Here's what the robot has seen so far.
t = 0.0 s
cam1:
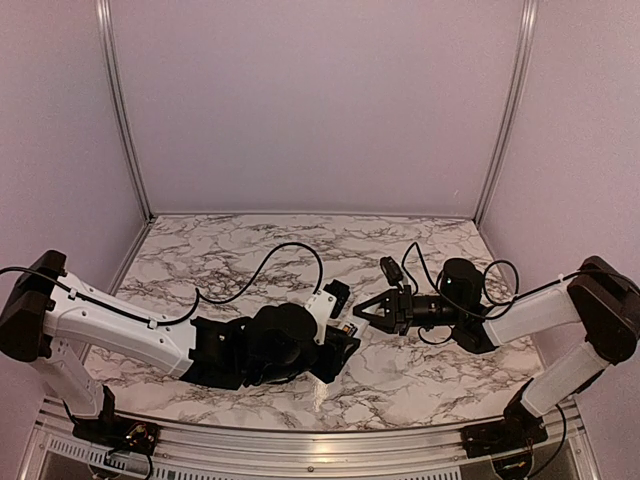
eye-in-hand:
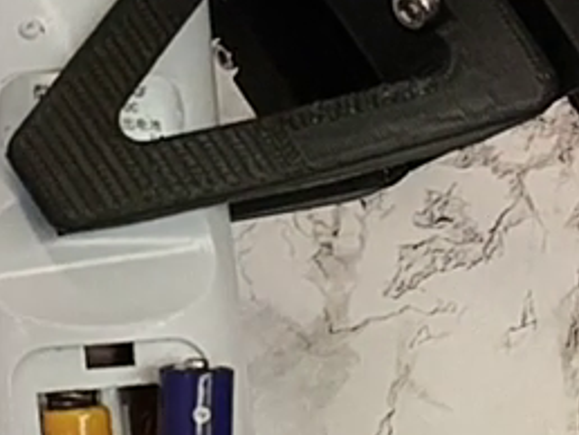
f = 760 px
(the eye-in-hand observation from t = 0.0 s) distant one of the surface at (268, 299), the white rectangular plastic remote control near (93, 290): the surface at (268, 299)
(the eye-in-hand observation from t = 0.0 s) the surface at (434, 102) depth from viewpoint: 4.3 inches
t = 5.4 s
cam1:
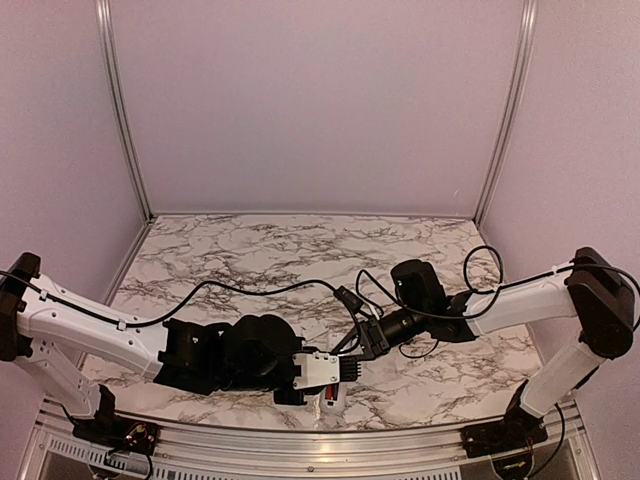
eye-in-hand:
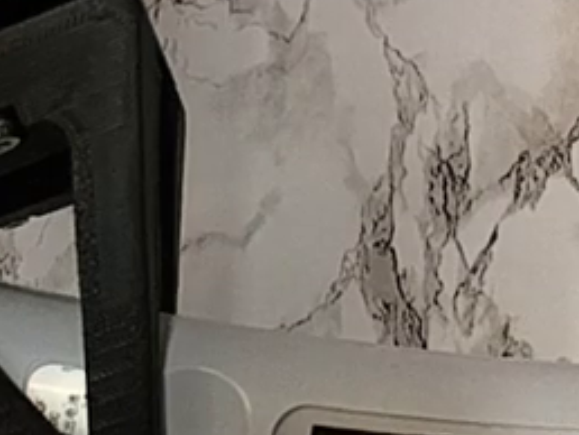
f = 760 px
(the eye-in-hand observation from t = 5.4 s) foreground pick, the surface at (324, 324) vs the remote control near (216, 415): the remote control near (216, 415)
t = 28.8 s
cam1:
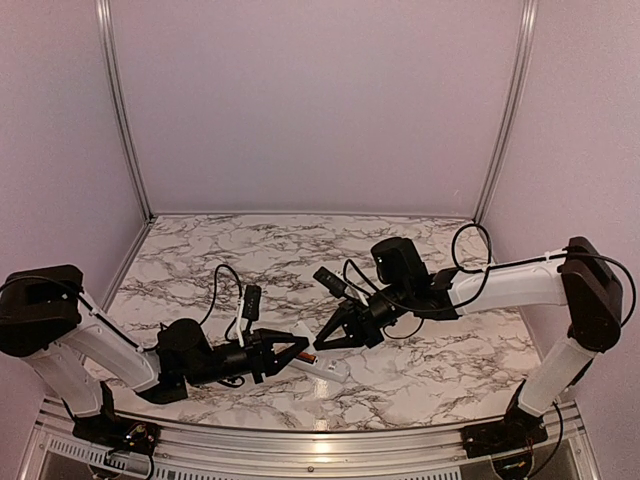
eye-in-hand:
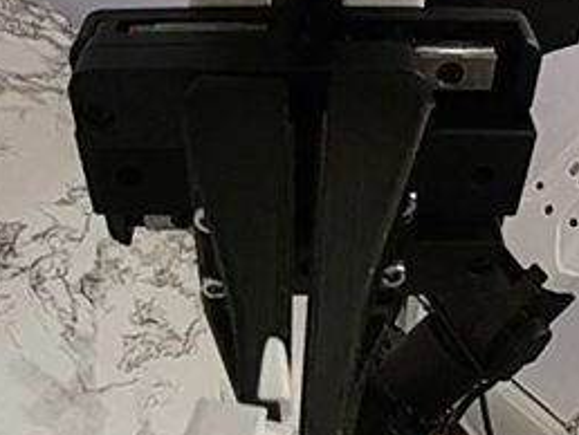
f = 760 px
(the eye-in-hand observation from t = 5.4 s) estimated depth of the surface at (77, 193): 3.9 inches
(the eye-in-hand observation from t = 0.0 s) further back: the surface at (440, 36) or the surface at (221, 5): the surface at (221, 5)
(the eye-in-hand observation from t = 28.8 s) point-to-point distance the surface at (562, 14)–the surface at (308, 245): 6.1 inches
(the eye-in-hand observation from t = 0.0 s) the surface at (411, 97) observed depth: 4.3 inches
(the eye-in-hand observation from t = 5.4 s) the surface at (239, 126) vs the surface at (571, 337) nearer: the surface at (571, 337)
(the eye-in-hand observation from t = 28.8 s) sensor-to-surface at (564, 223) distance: 17.4 inches
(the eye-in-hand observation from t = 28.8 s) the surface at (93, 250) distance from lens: 17.1 inches
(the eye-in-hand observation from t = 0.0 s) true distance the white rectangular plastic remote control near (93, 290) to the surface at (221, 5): 2.7 inches
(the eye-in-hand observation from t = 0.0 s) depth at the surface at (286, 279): 12.0 inches
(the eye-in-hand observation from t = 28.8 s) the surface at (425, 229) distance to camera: 6.8 inches
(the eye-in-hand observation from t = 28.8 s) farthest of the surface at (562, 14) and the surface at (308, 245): the surface at (562, 14)
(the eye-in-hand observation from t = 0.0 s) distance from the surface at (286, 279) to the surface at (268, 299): 0.5 inches
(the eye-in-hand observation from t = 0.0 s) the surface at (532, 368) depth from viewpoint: 12.5 inches
